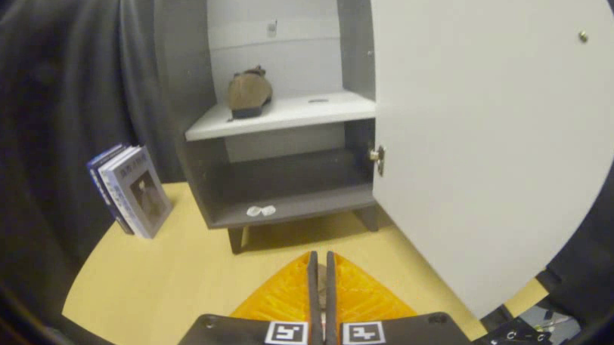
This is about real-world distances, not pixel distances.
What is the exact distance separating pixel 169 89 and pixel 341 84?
44.5cm

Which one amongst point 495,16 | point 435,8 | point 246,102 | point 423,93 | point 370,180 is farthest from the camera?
point 370,180

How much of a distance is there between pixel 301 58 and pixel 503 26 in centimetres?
50.7

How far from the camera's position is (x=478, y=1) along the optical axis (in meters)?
0.131

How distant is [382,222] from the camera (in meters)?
0.593

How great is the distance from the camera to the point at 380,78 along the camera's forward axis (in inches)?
14.47

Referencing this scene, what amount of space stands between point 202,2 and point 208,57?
167 mm

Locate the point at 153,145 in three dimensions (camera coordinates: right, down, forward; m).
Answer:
(-0.537, -0.099, 0.744)

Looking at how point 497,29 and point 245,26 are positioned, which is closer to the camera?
point 497,29

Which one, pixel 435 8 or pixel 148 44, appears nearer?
pixel 435 8

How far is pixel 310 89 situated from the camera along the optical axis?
24.06 inches

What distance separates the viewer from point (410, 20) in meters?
0.239

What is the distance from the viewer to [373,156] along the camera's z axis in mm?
440

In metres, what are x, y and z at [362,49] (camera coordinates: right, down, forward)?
(0.107, -0.282, 0.429)

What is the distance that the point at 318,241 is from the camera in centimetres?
55.3

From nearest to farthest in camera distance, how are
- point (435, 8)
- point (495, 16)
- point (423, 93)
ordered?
point (495, 16) < point (435, 8) < point (423, 93)

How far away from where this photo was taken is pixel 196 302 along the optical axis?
400 millimetres

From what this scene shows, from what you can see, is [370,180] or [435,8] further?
[370,180]

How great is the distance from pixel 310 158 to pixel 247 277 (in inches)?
15.50

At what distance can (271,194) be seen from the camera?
54.1 cm

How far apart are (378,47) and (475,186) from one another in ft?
0.953

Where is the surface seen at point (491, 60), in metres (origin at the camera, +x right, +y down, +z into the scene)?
(0.163, -0.114, 0.154)

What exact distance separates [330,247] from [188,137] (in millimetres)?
392
